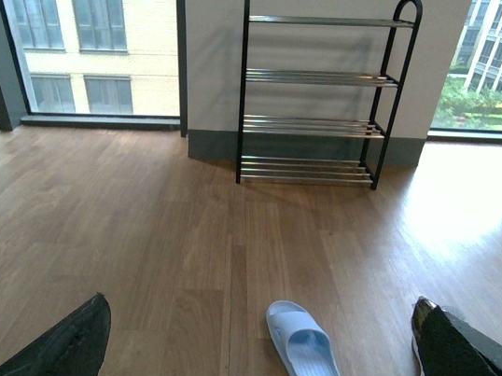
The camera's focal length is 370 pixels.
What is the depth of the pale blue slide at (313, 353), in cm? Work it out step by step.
Physical size ≈ 9.2 cm
Endpoints: (286, 367), (330, 346)
Size in the image = √((330 - 286)² + (367 - 346)²) = 49 px
Depth = focal length × physical size / size in the image = 370 × 9.2 / 49 = 69.5 cm
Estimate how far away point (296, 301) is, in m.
0.81
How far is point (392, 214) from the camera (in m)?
1.16
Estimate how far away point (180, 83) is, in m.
1.74
